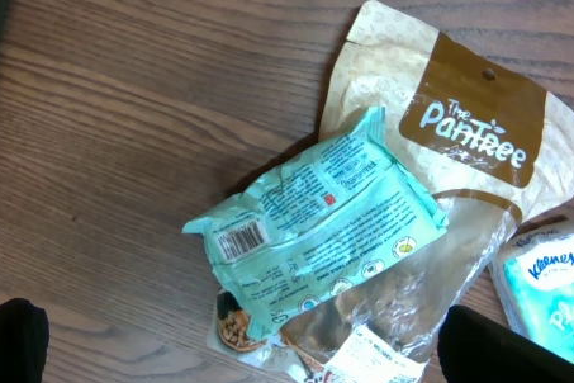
1. The teal packet seen at (336, 213) width? Use centimetres. A rough figure will do. Format: JSON
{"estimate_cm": 7}
2. How big is the teal packet seen at (336, 213) along its longest side? Use centimetres. A rough figure will do. Format: JSON
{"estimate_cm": 11}
